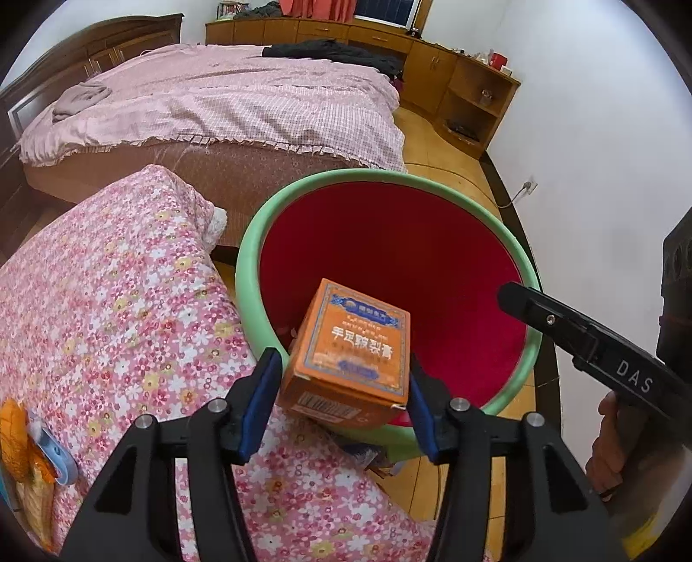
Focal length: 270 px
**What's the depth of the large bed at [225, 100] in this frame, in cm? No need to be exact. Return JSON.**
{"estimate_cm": 48}

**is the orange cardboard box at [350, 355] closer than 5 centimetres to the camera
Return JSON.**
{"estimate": false}

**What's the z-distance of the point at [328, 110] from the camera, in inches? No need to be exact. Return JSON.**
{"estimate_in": 19}

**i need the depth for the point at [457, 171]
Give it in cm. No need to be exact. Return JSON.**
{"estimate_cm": 159}

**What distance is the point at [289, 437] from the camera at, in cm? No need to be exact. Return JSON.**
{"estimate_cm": 13}

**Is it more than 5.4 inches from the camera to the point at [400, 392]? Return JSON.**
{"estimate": false}

